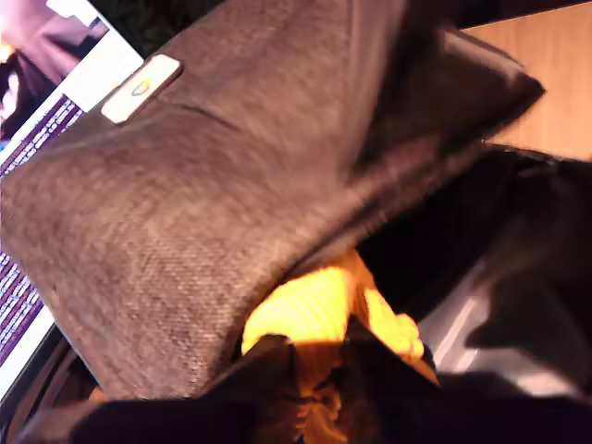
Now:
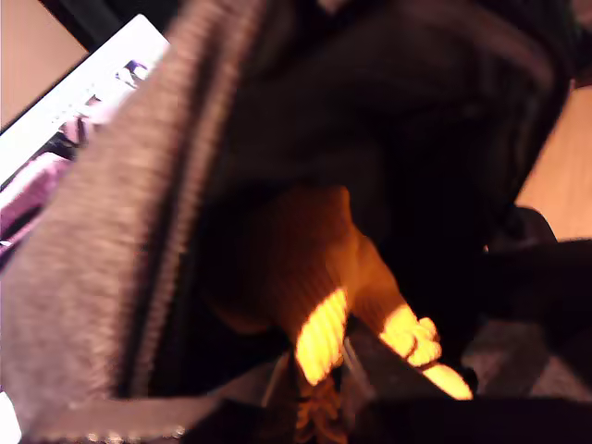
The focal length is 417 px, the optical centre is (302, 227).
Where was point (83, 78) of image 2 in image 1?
out of view
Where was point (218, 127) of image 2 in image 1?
moved
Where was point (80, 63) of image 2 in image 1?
out of view
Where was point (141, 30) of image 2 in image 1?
out of view
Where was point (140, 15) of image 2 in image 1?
out of view
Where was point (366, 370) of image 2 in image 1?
on the gripper
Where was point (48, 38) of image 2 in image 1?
out of view
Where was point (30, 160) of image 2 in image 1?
out of view
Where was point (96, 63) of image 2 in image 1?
out of view
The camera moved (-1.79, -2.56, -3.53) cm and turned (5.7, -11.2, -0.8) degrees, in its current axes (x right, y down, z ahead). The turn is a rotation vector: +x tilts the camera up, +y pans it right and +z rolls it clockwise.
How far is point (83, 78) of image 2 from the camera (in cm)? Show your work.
Same point in image 1: out of view, so can't triangulate
Depth by eye ~ 47.1 cm
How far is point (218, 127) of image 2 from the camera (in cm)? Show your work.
Same point in image 1: it moved, so can't triangulate
Depth by eye ~ 7.1 cm
